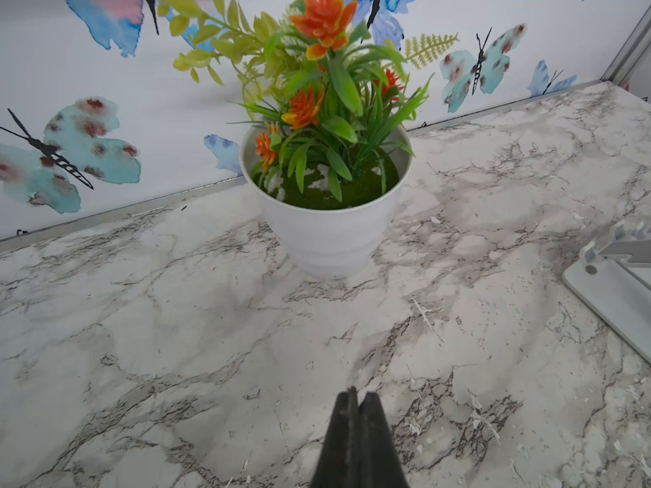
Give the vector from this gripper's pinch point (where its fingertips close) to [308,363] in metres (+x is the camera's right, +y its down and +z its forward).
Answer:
(-0.023, 0.044, 0.141)

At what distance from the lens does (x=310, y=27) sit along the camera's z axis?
0.413 ft

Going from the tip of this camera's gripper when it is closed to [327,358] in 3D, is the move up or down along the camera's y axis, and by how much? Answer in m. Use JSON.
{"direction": "down", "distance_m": 0.041}

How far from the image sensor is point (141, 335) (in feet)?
0.844

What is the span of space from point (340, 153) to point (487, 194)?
25.5cm

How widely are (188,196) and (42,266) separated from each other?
147 millimetres

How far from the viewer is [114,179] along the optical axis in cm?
33.7

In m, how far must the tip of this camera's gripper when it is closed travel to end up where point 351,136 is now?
0.126

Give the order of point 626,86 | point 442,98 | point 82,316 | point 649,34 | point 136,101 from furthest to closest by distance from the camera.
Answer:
point 626,86, point 649,34, point 442,98, point 136,101, point 82,316

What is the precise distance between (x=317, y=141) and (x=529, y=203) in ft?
0.996

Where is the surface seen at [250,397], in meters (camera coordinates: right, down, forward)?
(-0.058, 0.115, 0.224)

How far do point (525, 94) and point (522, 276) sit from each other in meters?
0.380

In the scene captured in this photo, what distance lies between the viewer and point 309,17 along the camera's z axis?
0.125 metres

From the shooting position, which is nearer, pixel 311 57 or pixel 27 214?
pixel 311 57

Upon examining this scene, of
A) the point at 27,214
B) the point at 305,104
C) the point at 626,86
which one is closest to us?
the point at 305,104

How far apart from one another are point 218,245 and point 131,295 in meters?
0.087

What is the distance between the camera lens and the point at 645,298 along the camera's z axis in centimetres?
24.5

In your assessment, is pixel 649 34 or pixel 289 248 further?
pixel 649 34

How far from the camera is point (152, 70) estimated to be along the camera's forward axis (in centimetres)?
28.1

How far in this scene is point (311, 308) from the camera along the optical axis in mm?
262

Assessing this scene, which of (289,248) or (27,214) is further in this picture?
(27,214)

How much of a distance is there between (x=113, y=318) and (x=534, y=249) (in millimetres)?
431

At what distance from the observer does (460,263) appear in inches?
11.06

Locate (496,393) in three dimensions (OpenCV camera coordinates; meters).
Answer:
(0.143, 0.116, 0.213)

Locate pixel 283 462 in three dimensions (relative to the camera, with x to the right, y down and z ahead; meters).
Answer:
(-0.029, 0.148, 0.198)

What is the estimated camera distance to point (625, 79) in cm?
50.3

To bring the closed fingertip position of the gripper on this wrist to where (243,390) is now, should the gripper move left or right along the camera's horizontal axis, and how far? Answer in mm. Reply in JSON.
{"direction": "left", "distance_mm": 74}
